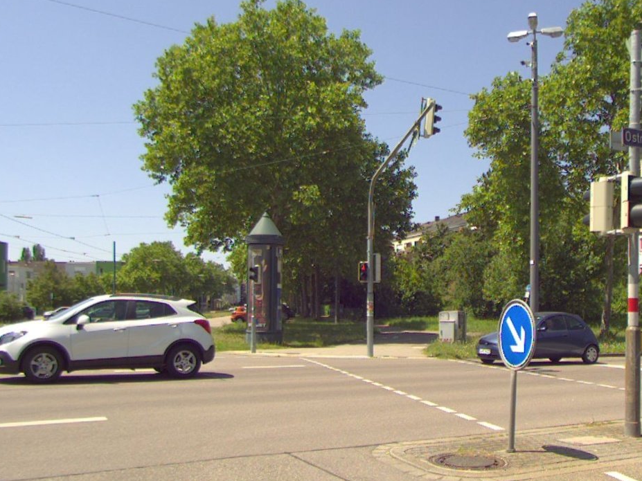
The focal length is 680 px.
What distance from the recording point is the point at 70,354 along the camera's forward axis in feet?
42.7

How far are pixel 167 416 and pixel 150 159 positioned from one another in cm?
2556

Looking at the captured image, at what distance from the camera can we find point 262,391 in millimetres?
10458

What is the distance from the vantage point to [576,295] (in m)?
48.1

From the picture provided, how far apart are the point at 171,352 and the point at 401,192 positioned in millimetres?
24546

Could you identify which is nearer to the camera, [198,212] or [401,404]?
[401,404]

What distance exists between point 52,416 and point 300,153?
107ft

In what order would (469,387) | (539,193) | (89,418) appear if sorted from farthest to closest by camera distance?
(539,193), (469,387), (89,418)

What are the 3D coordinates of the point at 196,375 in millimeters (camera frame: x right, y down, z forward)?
(-2337, 2444, 12880)

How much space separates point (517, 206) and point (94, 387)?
62.0ft

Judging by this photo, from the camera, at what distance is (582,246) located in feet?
140

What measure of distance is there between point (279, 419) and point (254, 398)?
176cm

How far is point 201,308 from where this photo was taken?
14.2 m

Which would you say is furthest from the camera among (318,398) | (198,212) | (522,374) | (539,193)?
(198,212)

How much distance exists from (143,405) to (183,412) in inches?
36.7

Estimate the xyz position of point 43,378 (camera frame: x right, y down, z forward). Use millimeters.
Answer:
(-4935, 2381, 12423)

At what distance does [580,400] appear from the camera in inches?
361

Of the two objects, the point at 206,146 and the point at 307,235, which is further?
the point at 307,235

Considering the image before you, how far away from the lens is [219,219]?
3757 centimetres

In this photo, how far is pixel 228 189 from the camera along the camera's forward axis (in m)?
31.5

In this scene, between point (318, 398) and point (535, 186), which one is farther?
point (535, 186)

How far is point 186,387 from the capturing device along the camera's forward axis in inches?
436

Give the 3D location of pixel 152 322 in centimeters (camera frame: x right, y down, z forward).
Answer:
(-329, 156, 1357)
